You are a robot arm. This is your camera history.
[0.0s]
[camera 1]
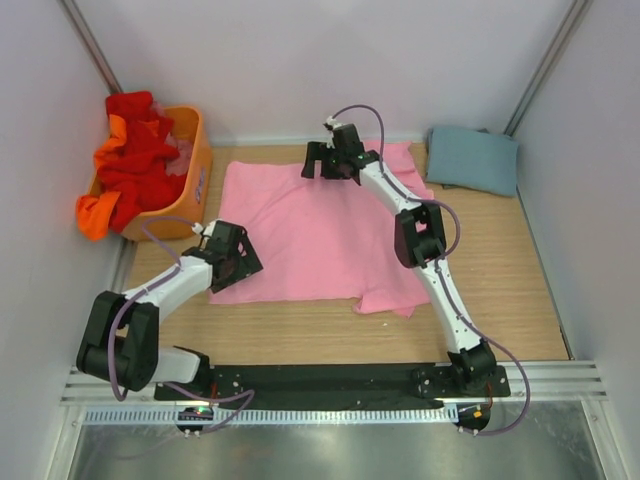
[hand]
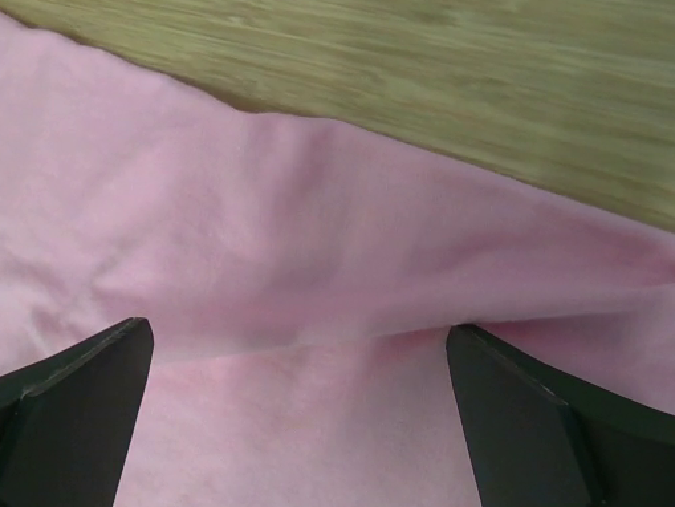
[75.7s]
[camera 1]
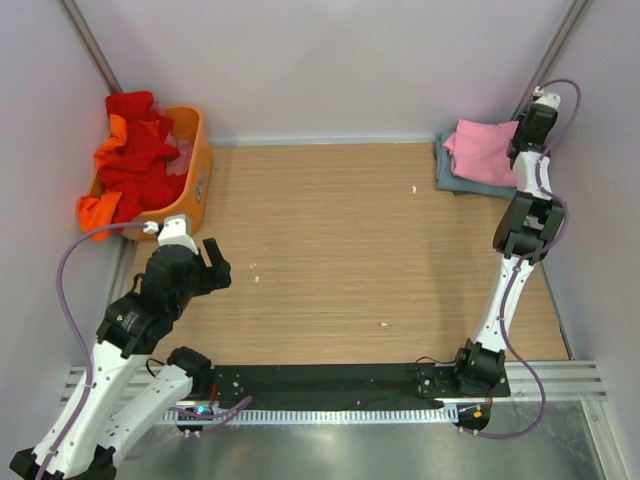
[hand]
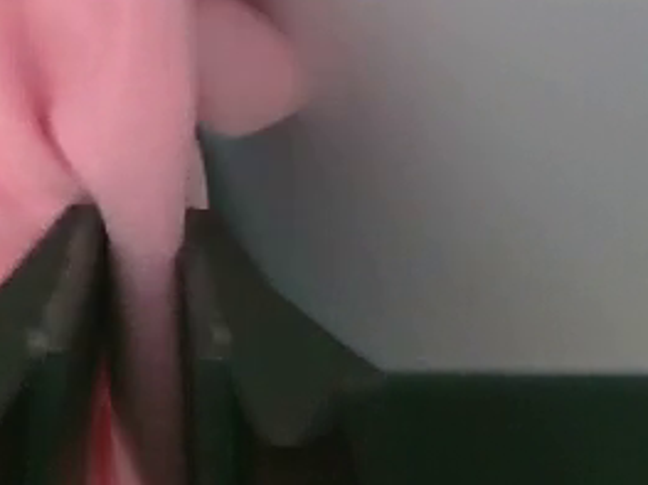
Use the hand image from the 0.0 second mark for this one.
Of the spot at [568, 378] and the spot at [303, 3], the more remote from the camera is the spot at [303, 3].
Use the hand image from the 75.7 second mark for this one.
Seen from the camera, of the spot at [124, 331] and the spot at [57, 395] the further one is the spot at [124, 331].
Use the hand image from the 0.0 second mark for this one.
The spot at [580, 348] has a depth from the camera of one hundred forty millimetres.
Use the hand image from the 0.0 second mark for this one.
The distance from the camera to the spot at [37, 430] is eighty-four millimetres.
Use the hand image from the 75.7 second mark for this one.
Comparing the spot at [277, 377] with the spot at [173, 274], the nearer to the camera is the spot at [277, 377].
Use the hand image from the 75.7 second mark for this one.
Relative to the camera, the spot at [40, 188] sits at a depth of one hundred thirty-seven millimetres.
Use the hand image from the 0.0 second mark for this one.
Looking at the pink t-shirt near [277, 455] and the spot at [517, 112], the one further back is the pink t-shirt near [277, 455].
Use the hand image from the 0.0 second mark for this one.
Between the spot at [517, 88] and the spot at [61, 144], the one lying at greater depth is the spot at [61, 144].
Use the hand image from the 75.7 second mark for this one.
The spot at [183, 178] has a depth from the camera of one hundred twenty-nine millimetres.
